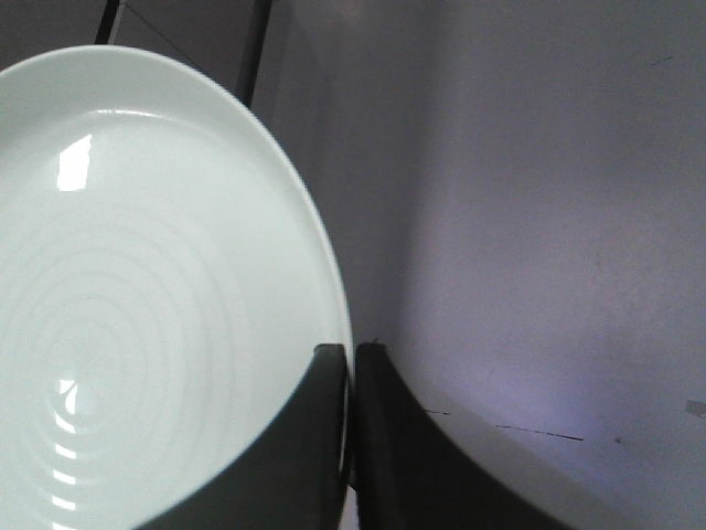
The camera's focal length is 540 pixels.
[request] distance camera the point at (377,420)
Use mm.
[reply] 85 mm
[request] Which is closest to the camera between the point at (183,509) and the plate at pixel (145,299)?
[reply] The point at (183,509)
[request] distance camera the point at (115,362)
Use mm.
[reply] 161 mm
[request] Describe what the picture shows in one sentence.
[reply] A shiny white plate with concentric ridges is between dark gripper fingers, above a plain grey surface with a few dark marks.
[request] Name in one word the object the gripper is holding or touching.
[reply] Plate
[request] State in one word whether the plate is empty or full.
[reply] Empty
